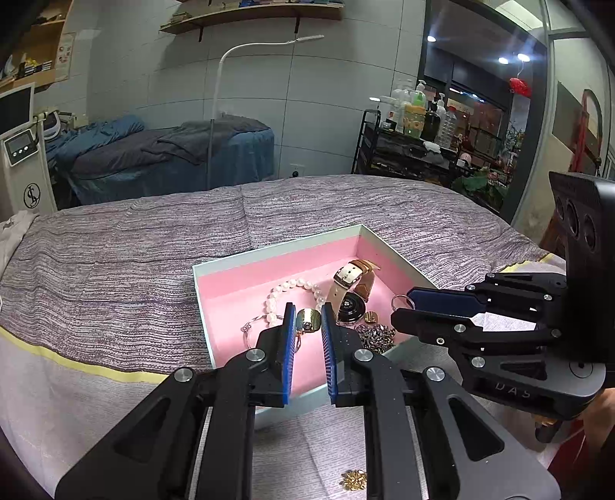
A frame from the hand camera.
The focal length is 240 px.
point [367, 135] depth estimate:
90 cm
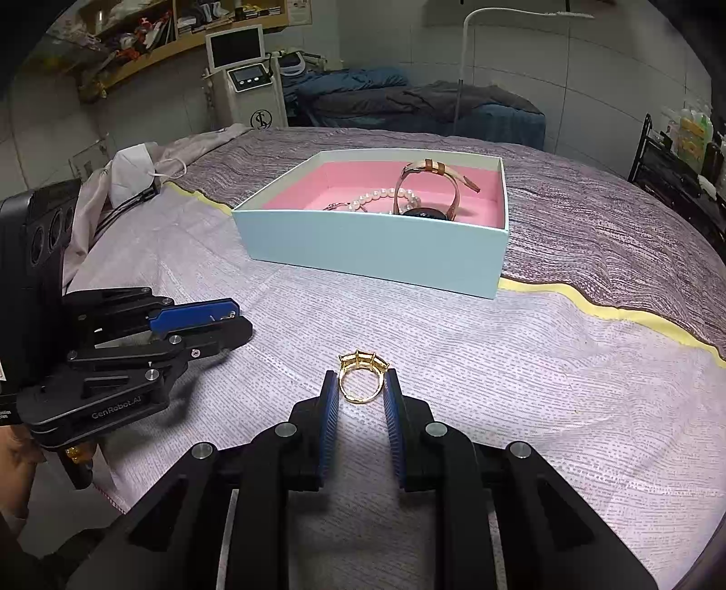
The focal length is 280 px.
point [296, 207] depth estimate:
27 cm
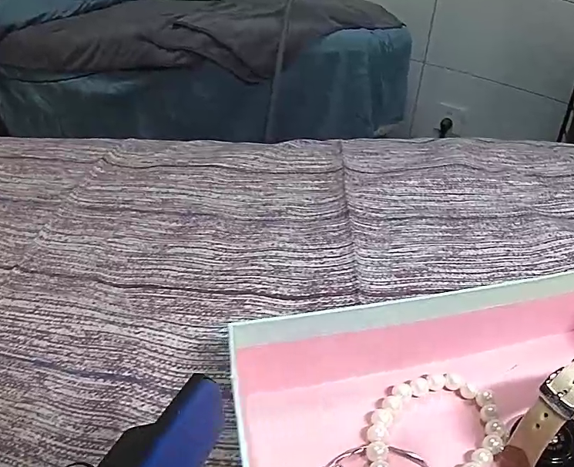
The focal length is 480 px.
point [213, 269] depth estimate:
31 cm
